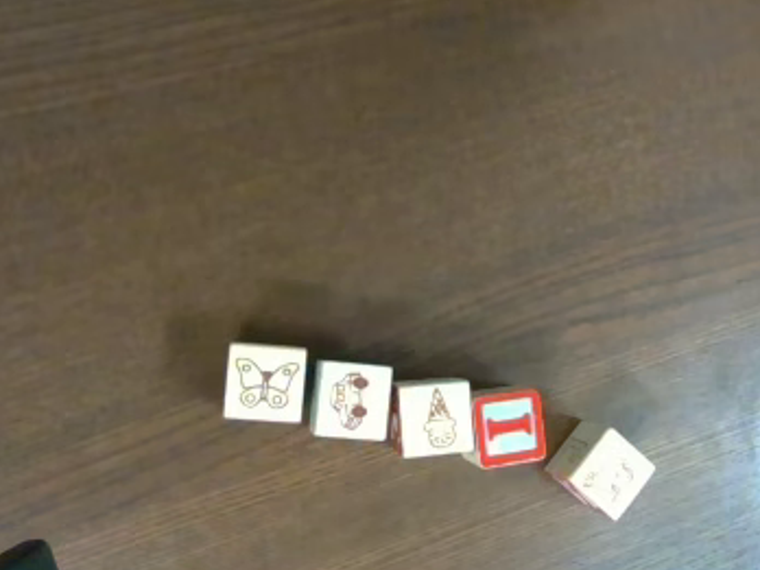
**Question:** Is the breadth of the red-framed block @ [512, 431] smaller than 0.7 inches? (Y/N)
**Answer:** N

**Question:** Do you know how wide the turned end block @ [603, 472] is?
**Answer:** approx. 1.5 inches

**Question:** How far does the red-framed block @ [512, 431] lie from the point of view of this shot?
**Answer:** approx. 11.8 inches

